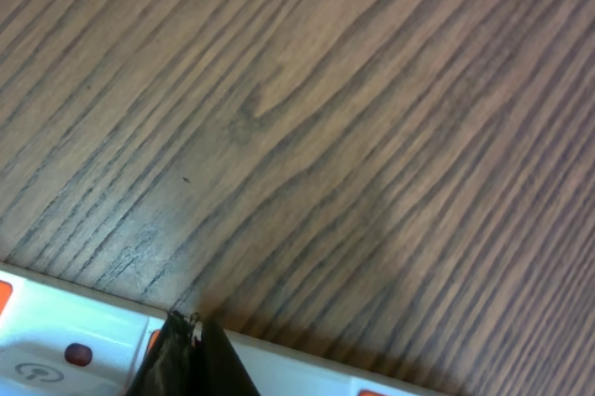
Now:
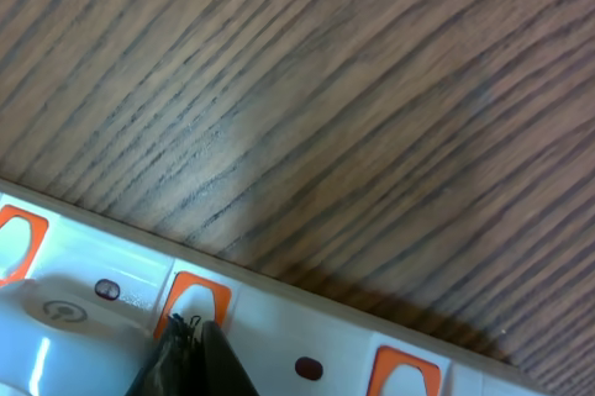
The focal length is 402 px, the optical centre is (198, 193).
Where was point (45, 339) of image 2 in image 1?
moved
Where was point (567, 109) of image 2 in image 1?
[352, 293]
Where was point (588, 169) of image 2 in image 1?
[382, 346]
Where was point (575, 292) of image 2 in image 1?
out of view
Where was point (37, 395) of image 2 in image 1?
out of view
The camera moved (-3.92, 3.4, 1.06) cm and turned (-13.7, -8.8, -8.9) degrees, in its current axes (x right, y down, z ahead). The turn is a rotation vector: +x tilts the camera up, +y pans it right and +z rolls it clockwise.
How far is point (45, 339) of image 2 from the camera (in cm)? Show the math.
Same point in image 1: it moved, so can't triangulate
Depth ~ 8.3 cm
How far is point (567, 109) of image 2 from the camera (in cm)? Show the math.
Same point in image 1: (352, 293)
Lens distortion: small
Corrected for the turn = (352, 293) rotated by (13.7, 8.8, 8.9) degrees = (409, 227)
Parallax in x = 409 - 567 = -158 px
Pixels from centre = 409 - 198 = 211 px
Depth = (focal length * move right - pixels from centre * move ahead) / parallax = (402 * (-3.92) - 211 * 1.06) / (-158) = (-1575.84 - 223.66) / (-158) = -1799.5 / (-158) = 11.4 cm
